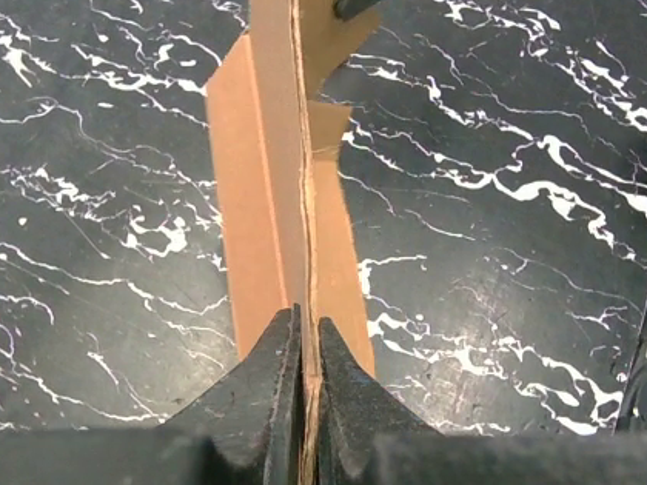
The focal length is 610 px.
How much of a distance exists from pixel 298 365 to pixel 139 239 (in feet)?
1.025

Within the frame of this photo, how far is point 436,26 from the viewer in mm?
492

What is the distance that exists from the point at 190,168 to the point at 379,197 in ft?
0.444

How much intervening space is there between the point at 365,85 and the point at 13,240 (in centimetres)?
27.5

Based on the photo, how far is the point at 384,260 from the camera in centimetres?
41.5

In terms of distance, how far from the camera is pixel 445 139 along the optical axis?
0.455 metres

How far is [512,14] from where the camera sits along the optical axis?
0.505m

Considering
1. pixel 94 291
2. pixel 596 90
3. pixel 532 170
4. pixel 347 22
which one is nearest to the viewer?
pixel 347 22

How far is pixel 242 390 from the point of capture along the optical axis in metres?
0.094

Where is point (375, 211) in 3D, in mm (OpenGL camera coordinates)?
(36, 22, -428)

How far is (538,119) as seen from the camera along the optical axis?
1.543 ft

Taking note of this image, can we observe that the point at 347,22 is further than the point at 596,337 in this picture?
No

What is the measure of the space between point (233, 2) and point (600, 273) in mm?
345

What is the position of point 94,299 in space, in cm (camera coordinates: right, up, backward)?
(-14.7, -3.7, -38.5)

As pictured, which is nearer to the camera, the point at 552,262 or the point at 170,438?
the point at 170,438

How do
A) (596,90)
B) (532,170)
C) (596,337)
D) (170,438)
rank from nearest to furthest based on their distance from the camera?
(170,438)
(596,337)
(532,170)
(596,90)

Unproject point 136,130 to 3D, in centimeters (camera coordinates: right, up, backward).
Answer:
(-13.4, 8.0, -43.0)

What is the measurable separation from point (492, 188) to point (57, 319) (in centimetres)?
31.2

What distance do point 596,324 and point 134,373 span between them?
0.310 metres

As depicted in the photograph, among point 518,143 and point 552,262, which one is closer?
point 552,262

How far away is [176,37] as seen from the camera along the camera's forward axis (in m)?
0.462

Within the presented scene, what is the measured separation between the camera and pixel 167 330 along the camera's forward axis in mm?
383

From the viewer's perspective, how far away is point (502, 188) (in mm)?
445
